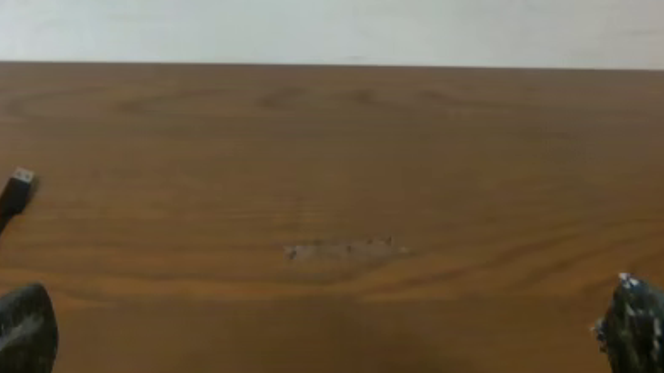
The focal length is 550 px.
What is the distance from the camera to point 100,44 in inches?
22.04

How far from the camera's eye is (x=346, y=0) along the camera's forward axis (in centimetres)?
56.1

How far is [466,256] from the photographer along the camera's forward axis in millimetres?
363

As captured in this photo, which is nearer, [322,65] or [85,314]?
[85,314]

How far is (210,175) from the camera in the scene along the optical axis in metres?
0.418

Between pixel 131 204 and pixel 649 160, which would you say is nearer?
pixel 131 204

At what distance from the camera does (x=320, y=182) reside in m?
0.420

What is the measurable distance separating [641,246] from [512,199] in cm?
8.9

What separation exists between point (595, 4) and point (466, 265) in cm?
40.1

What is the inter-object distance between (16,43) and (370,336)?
48.4 centimetres

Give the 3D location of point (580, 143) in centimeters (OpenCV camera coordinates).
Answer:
(22.2, -3.9, 49.4)

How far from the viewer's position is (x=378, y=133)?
48.6cm

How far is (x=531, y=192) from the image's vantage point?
428 mm

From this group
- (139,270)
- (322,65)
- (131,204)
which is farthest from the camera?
(322,65)

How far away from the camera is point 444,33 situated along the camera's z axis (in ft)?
1.949

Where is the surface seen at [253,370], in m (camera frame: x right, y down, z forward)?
(-0.040, 0.093, 0.286)

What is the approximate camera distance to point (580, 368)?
299 millimetres

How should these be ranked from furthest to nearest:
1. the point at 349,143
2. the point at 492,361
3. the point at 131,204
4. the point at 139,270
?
1. the point at 349,143
2. the point at 131,204
3. the point at 139,270
4. the point at 492,361

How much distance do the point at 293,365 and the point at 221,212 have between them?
132 mm

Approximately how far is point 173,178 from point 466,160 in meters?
0.236

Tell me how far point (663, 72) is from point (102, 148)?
0.617 metres

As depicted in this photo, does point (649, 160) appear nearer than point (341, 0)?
Yes

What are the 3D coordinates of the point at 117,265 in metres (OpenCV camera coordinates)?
(-0.131, 0.048, 0.337)
